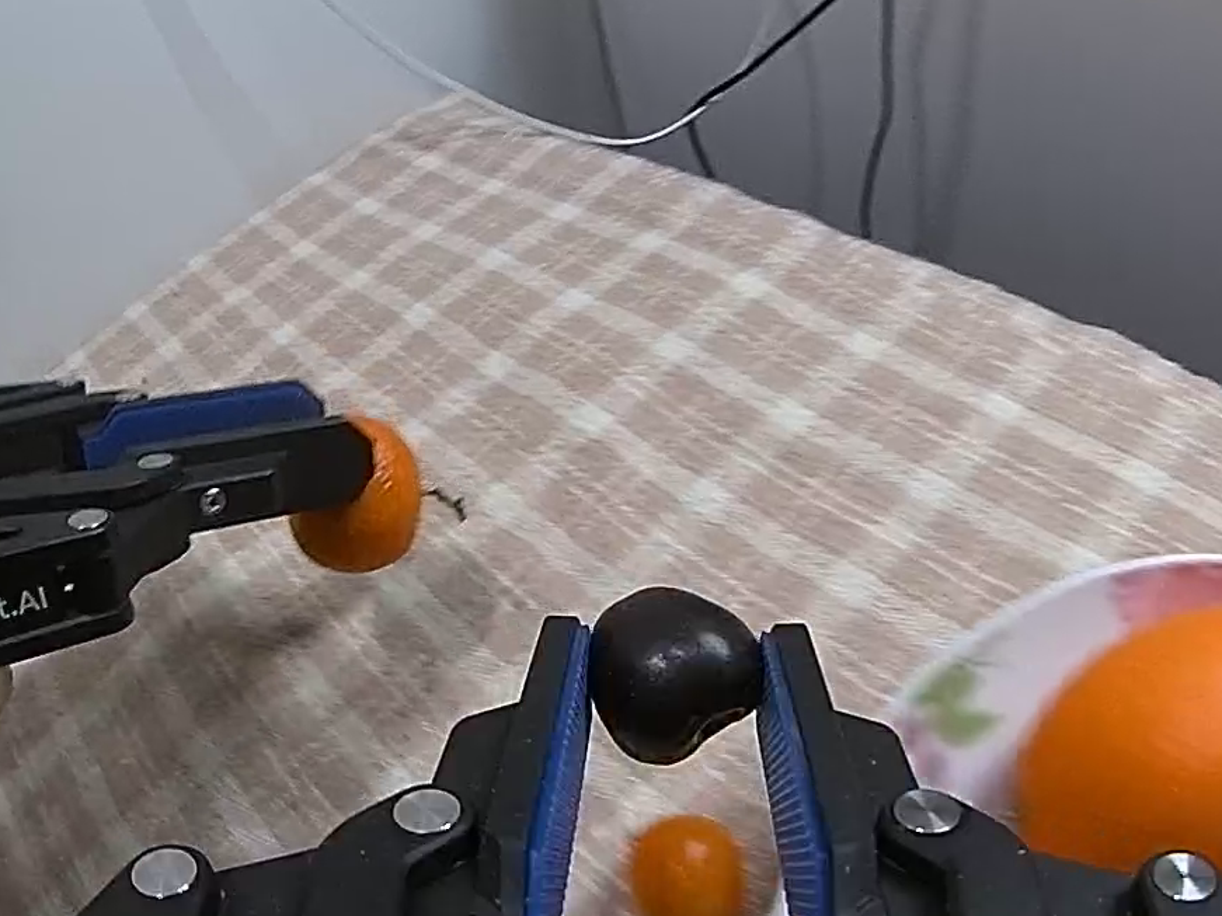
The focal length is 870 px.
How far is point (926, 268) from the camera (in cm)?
29.7
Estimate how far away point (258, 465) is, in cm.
15.2
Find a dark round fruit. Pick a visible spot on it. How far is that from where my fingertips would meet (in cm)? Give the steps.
Where the fingertips would meet: pixel (671, 667), depth ≈ 12.9 cm
Dark round fruit: pixel (669, 659), depth ≈ 11.1 cm
Ahead = object depth - fingertip depth = 11.1 - 12.9 = -1.8 cm
Right of the fingertips ≈ 0.0 cm
Down from the fingertips ≈ -0.6 cm
Total distance = √(ahead² + right² + down²) = √((-1.8)² + 0.0² + (-0.6)²) = 1.9 cm
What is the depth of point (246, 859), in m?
0.18
